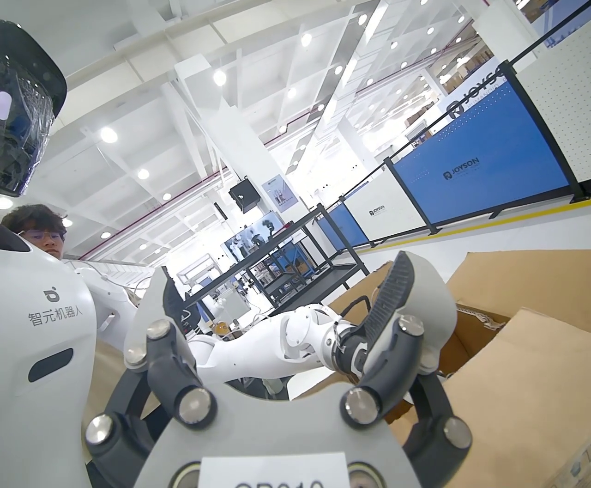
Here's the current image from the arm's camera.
[INFO] distance between the point at <489, 133> and the point at <417, 186> (centimeters): 100
[INFO] the point at <419, 155> z distance from camera (centimeters): 246
[INFO] the point at <329, 282> distance from the point at <315, 341> (centimeters): 79
[INFO] the point at <417, 186> observed depth (centimeters): 274
